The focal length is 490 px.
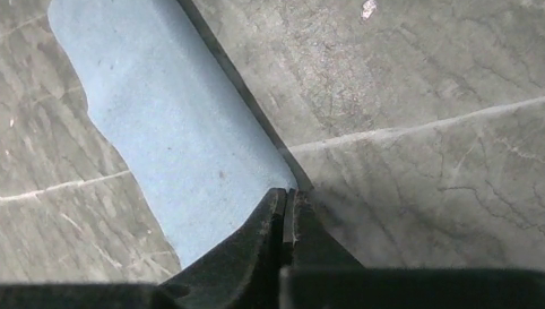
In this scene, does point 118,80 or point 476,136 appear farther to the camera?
point 118,80

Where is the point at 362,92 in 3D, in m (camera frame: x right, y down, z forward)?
(0.025, -0.017, 0.135)

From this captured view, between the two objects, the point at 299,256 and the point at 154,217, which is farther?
the point at 154,217

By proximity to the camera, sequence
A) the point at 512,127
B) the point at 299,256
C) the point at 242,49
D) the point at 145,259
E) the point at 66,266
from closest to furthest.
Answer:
1. the point at 299,256
2. the point at 512,127
3. the point at 242,49
4. the point at 145,259
5. the point at 66,266

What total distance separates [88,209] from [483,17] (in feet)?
0.60

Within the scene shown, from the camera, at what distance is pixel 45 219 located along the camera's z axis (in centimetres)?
24.9

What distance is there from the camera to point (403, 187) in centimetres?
13.3

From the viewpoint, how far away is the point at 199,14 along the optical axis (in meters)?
0.17

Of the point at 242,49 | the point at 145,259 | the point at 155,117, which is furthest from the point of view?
the point at 145,259

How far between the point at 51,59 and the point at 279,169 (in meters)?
0.13

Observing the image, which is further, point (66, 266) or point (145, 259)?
point (66, 266)

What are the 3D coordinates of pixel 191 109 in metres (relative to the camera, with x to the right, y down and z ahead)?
(-0.028, -0.016, 0.174)

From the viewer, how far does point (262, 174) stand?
0.16 meters

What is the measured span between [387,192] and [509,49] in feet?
0.16

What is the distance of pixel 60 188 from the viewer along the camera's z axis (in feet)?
0.78

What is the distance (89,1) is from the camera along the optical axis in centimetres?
19.7

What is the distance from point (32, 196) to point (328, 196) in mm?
173

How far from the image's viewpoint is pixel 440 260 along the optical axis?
0.426ft

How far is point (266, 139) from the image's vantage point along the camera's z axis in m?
0.16

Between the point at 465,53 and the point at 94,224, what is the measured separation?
0.17 meters

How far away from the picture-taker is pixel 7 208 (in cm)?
27.1

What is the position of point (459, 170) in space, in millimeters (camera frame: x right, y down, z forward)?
(48, 4, 123)
